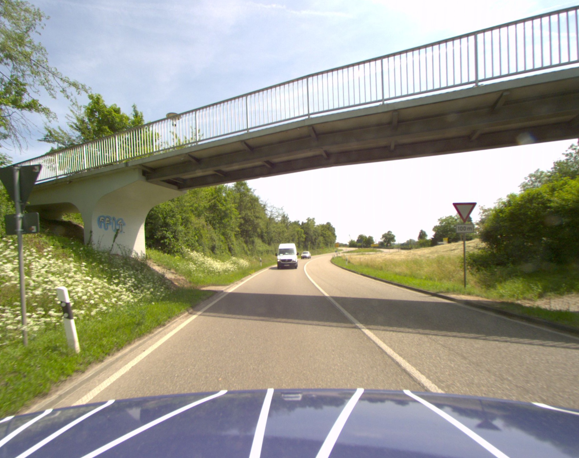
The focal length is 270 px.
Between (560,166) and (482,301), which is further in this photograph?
(560,166)

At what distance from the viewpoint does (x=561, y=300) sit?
861 centimetres

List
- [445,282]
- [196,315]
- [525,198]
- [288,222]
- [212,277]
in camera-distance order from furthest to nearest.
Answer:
[288,222], [212,277], [445,282], [525,198], [196,315]

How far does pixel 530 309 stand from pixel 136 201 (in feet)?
51.2

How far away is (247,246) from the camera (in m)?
38.1

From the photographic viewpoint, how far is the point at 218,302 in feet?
29.3

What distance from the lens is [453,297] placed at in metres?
9.44

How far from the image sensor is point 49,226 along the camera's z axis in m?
13.2

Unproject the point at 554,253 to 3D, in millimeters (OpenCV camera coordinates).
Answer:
(10183, 1022, 11032)

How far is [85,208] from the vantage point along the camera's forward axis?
37.5 ft

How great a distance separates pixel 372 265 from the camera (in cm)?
2351

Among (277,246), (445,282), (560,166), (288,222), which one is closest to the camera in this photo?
(445,282)

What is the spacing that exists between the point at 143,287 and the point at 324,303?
6.13 metres

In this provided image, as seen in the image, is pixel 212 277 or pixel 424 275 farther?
pixel 212 277

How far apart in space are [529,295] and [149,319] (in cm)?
1171

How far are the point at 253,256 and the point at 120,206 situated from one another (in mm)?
27439

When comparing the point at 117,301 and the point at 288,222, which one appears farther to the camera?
the point at 288,222

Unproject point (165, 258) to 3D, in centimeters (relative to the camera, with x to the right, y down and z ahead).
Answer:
(-754, 176, 1536)

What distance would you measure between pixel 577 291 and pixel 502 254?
4207mm

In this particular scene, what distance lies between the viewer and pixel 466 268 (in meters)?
13.2

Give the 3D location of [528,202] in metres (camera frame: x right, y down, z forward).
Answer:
(9.44, -0.99, 11.53)

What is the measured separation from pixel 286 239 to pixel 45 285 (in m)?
68.6

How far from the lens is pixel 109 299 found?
23.1ft
